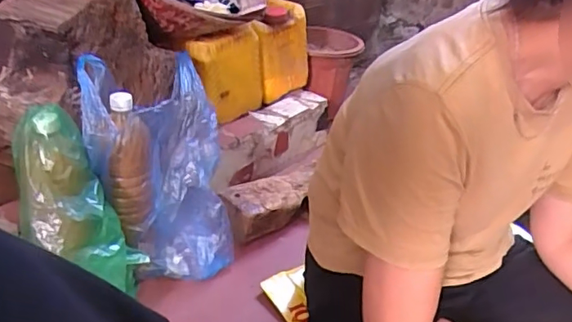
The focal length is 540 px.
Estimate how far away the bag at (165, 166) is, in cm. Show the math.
Edges: (176, 53), (207, 278)
True size ~ 35.8 cm
Size in pixels = sqrt((207 - 176)**2 + (278 - 53)**2) = 227 px
Distance = focal length * true size / size in pixels = 540 * 35.8 / 227 = 85.2 cm
